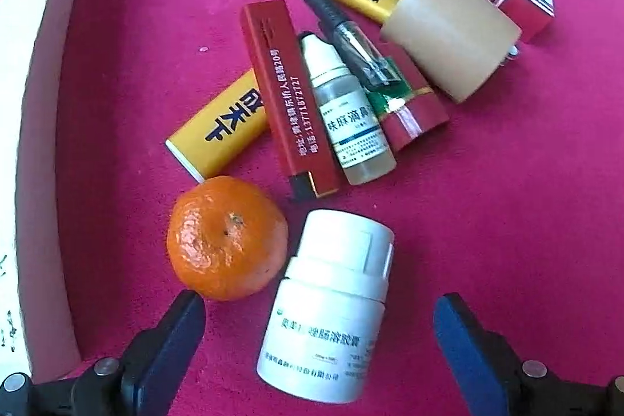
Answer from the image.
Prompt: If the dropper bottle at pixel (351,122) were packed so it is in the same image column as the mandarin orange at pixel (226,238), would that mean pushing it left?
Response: Yes

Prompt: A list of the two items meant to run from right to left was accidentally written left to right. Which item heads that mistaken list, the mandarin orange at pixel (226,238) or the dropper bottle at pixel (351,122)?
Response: The mandarin orange

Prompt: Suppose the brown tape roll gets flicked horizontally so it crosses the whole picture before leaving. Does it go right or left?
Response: Left

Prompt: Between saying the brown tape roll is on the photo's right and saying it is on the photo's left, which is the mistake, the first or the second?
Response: The second

